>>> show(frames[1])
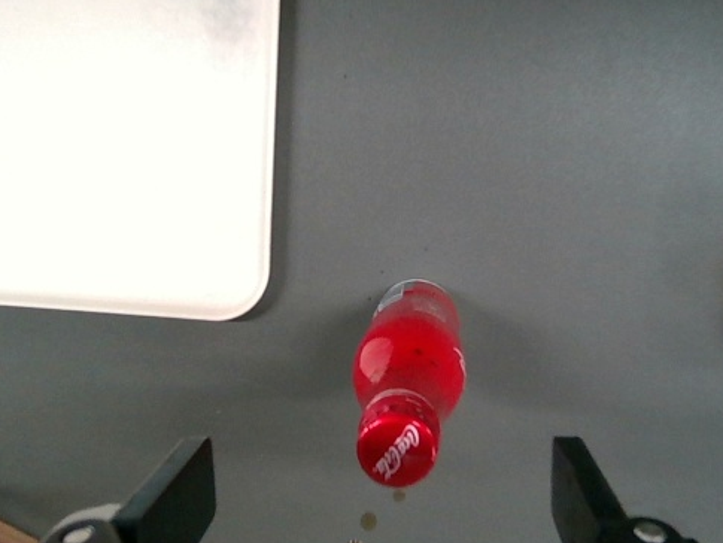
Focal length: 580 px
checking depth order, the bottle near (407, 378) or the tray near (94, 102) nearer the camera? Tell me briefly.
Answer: Looks like the bottle.
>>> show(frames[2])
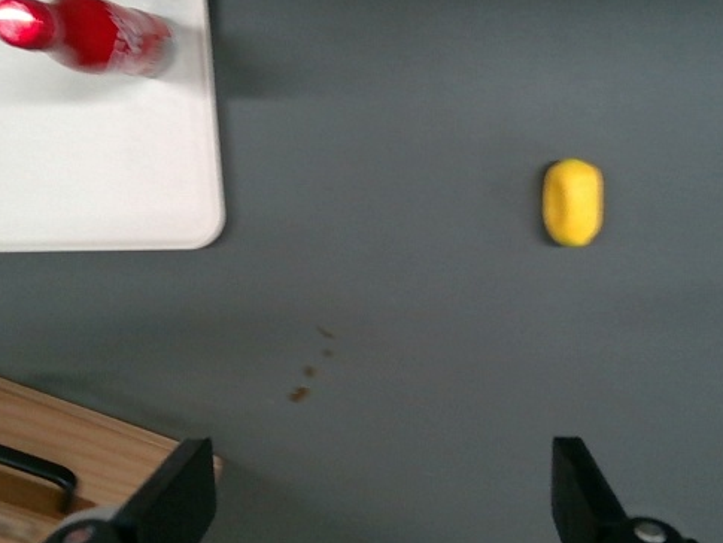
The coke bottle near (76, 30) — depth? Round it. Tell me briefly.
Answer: Somewhere near 36 centimetres.
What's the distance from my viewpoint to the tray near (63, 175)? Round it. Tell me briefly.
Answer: Around 54 centimetres.
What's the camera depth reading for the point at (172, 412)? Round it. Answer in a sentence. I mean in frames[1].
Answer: That's 40 centimetres.
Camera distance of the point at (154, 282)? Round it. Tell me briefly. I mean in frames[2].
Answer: Roughly 57 centimetres.
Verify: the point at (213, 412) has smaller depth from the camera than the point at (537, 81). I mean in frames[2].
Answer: No
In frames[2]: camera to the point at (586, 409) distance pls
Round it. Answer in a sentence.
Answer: That's 61 centimetres.
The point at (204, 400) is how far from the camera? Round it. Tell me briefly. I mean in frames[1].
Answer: 39 centimetres.
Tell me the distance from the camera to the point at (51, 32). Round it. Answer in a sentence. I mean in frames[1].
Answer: The camera is 37 centimetres from the point at (51, 32).
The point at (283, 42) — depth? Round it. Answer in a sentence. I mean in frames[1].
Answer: It's roughly 35 centimetres from the lens.
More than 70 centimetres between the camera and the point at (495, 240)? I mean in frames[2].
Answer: No
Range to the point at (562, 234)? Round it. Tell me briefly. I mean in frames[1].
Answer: Approximately 35 centimetres.
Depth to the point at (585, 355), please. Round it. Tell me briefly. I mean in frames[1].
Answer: About 36 centimetres from the camera.
